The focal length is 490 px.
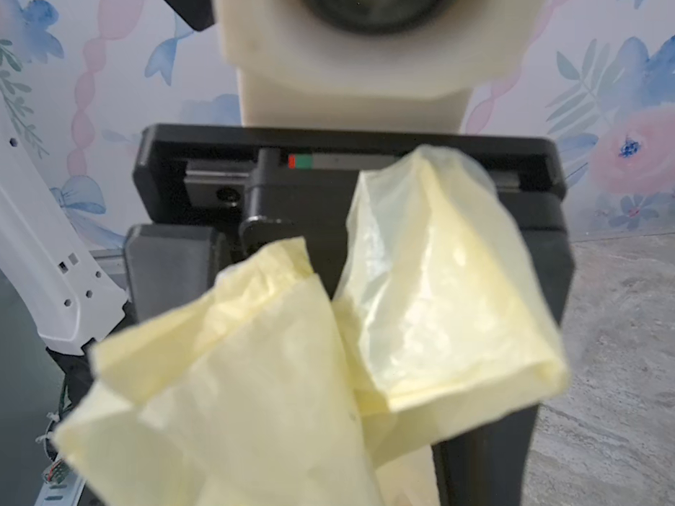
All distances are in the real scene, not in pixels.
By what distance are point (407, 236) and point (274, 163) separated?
50 millimetres

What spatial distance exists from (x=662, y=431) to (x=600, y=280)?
0.208 metres

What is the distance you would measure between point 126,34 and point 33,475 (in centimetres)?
46.4

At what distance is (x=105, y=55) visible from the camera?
1.977 ft

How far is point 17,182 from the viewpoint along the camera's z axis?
34.9 cm

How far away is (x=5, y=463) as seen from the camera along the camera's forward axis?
0.495 m

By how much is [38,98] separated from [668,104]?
2.625 feet

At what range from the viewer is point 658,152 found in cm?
68.4

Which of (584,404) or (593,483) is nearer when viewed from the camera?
(593,483)

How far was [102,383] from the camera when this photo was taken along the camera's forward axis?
2.40 inches

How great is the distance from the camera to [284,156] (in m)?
0.118

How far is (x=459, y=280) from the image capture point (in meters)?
0.071

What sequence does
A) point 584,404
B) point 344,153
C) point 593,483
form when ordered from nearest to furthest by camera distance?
1. point 344,153
2. point 593,483
3. point 584,404

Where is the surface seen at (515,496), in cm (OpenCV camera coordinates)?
(3.5, 4.5, 9.2)

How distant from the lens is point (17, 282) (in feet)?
1.242

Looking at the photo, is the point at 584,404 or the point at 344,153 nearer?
the point at 344,153

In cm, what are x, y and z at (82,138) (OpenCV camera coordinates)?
(-33.8, -13.7, 66.3)

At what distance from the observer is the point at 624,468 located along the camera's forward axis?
1.397ft

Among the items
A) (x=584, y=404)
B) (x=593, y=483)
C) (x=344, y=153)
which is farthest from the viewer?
(x=584, y=404)

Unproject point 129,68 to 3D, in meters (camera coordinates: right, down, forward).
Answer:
(-0.249, -0.202, 0.610)

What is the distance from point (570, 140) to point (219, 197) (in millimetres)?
664

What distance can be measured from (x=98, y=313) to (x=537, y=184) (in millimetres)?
392
